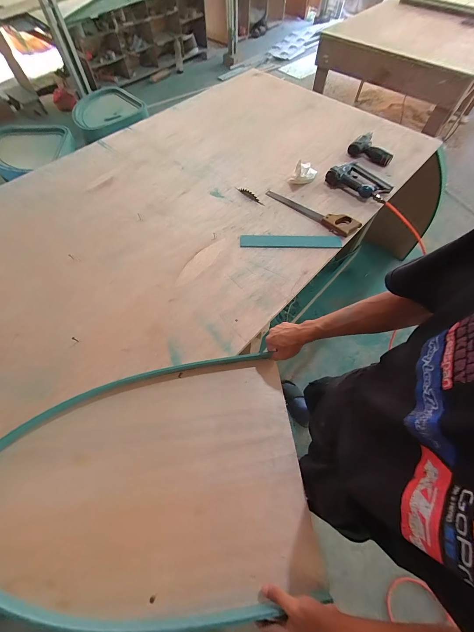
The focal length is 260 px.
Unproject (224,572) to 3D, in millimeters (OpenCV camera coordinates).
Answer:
(-25, 507, 509)

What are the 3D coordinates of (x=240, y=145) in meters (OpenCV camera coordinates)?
(0.017, -0.783, 1.185)

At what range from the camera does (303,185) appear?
105.3cm

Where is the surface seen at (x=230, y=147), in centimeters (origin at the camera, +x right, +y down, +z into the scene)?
(-2.9, -77.8, 118.6)

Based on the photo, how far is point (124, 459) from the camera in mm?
585

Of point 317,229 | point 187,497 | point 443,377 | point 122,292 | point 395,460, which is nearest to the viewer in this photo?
point 443,377

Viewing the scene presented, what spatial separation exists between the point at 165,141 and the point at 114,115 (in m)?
1.365

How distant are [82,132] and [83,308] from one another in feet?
6.138

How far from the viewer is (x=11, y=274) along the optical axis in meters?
0.862

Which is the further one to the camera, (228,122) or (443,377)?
(228,122)

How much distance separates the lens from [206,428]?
2.035 ft

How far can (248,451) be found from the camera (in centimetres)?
60.5

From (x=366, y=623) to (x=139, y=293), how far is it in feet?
2.823

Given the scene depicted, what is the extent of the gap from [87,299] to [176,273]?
0.282 meters

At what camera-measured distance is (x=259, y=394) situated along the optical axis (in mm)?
662

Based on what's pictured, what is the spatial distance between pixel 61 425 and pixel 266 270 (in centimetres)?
70.1

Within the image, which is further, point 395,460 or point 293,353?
point 293,353

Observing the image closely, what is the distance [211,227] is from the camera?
0.960m

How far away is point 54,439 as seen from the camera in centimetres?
58.3

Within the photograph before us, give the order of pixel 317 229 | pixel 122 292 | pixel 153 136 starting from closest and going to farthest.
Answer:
pixel 122 292 < pixel 317 229 < pixel 153 136

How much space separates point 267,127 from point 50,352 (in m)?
1.275

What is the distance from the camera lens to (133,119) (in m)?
2.100

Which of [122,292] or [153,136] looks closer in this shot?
[122,292]
